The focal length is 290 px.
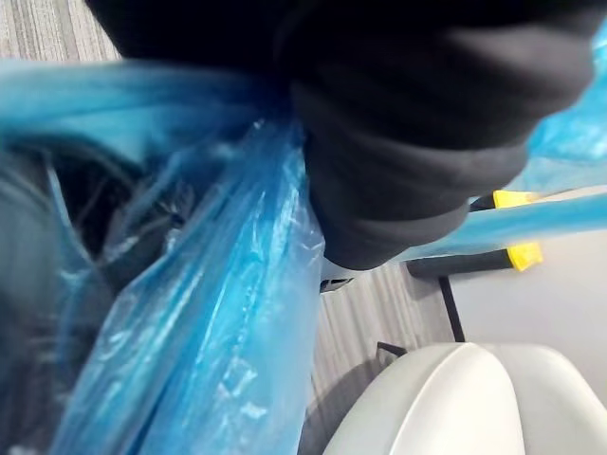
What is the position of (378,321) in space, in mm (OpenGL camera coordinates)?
(253, -320, -1068)

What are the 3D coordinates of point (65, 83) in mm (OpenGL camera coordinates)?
(-55, 34, -65)

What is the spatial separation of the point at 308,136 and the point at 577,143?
0.071 m

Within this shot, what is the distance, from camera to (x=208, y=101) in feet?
0.234

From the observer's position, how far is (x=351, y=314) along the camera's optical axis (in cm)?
97.0

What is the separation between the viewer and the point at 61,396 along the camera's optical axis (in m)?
0.118

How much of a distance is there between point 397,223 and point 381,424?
0.662 metres

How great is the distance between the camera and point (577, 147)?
0.072m

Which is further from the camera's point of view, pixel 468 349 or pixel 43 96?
pixel 468 349

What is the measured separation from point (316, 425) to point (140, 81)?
915mm

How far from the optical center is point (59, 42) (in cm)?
54.3

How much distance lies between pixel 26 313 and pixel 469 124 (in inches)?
5.92

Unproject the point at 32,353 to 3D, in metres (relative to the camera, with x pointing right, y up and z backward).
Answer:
(-0.101, -0.042, -0.103)

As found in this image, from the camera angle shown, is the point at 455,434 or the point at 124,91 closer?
the point at 124,91

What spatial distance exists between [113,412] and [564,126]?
0.140 meters

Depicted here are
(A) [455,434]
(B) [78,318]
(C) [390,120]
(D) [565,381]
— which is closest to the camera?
(C) [390,120]

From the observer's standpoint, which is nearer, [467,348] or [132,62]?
[132,62]

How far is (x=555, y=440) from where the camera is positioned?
743 millimetres

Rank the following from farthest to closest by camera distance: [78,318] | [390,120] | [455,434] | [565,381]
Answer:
[565,381]
[455,434]
[78,318]
[390,120]

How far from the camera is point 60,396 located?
0.118m

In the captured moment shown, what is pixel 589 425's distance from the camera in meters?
0.706

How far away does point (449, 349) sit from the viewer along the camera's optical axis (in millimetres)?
777

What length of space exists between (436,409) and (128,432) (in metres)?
0.660
